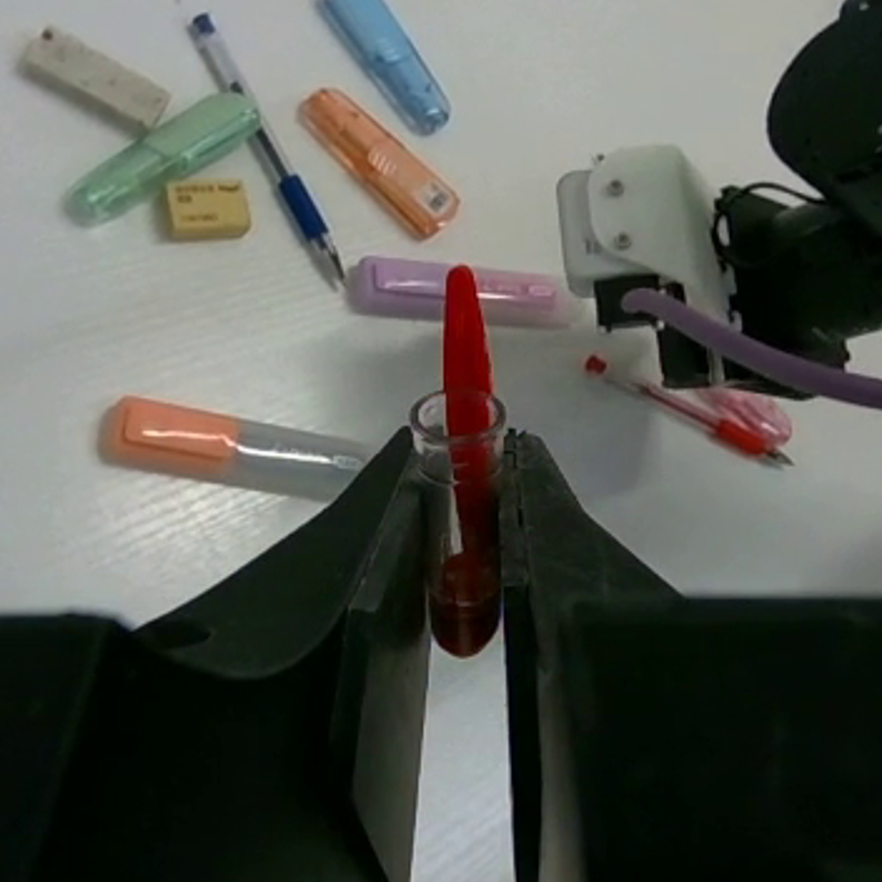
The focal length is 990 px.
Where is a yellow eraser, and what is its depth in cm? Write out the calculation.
Pixel: (206, 209)
Edge pixels: (169, 210), (246, 210)
Span in the image = 246 - 169 = 77 px
True span ≈ 3.1 cm
Distance from the camera = focal length * true span / span in the image = 990 * 3.1 / 77 = 39.9 cm
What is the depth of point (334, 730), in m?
0.067
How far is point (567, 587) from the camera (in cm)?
8.6
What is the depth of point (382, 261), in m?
0.432
